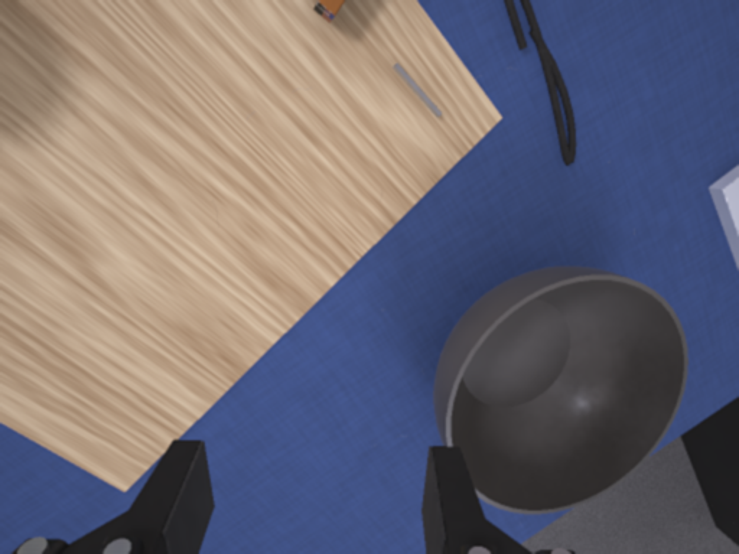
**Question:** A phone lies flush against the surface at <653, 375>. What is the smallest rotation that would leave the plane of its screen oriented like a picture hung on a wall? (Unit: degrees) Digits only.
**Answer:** 10

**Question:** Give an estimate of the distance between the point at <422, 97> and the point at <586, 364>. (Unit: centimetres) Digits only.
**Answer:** 24.8

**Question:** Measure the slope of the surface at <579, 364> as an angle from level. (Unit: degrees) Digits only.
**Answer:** 37

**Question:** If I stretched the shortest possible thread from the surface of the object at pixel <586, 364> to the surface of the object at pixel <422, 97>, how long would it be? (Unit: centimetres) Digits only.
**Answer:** 11.6

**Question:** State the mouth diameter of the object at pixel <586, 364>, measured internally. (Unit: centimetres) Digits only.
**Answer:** 17.0

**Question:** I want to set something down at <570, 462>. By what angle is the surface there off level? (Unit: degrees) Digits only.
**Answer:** 73

